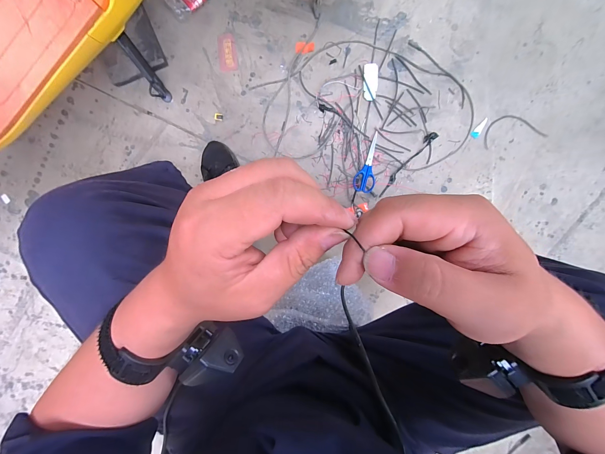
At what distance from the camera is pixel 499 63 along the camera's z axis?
2.253 feet

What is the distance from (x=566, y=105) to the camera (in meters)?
0.70

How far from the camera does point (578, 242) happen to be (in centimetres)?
73.8

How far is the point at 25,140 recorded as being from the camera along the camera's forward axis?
73.6 cm

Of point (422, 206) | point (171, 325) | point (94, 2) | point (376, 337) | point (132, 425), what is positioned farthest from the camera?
point (94, 2)

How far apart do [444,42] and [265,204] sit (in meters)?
0.84

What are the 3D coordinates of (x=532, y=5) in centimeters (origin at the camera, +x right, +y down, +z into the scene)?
(59.2, -57.0, 66.5)

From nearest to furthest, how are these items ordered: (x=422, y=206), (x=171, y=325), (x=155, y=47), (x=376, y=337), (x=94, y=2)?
(x=422, y=206) → (x=171, y=325) → (x=376, y=337) → (x=94, y=2) → (x=155, y=47)

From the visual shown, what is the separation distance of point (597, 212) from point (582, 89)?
1.122 feet

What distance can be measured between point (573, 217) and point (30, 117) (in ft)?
4.50

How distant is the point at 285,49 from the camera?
0.69m

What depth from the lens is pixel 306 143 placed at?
2.384 ft

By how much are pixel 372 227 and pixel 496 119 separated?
81.5 cm

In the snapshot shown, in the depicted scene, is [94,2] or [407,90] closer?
[94,2]

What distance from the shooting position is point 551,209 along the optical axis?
0.73m

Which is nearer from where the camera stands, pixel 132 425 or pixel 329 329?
pixel 132 425

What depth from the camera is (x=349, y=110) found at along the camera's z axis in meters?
0.71

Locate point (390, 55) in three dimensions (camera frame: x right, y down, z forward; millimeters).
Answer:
(235, -456, 691)

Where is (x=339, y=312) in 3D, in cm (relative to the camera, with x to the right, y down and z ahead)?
(7.3, 17.0, 51.8)

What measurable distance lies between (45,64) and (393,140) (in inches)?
30.70

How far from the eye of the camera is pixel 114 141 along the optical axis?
2.406ft

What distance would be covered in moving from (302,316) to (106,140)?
0.73 meters

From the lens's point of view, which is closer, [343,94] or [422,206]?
[422,206]
